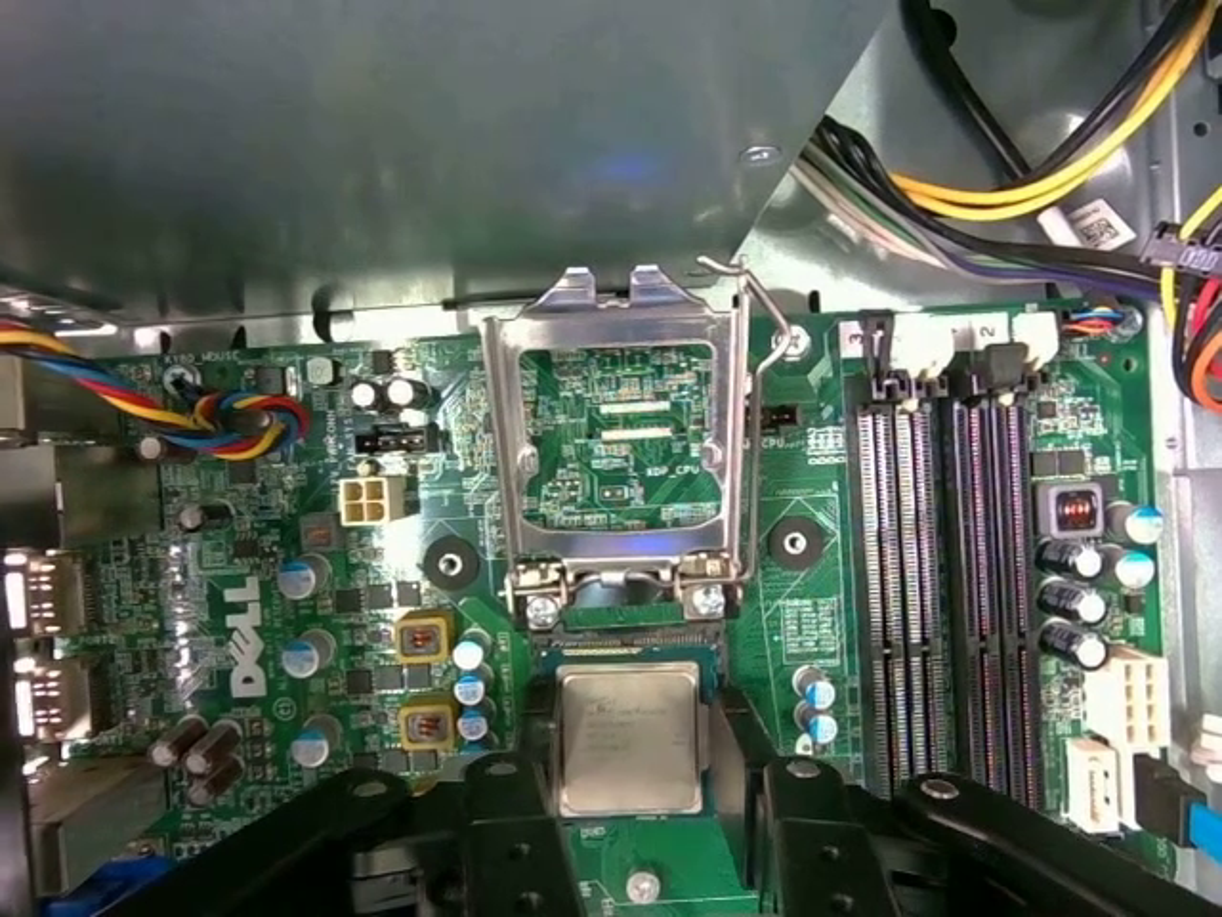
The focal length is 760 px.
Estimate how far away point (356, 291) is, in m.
0.155
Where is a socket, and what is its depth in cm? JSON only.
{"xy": [659, 635], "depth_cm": 16.4}
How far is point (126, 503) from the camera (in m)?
0.157
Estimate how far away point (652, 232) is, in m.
0.128
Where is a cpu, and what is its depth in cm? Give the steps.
Location: (627, 734)
Opposite edges: (629, 664), (632, 815)
Span in pixels = sqrt((632 - 629)^2 + (815 - 664)^2) = 151 px
True span: about 3.3 cm
Depth = focal length * true span / span in pixels = 760 * 3.3 / 151 = 16.6 cm
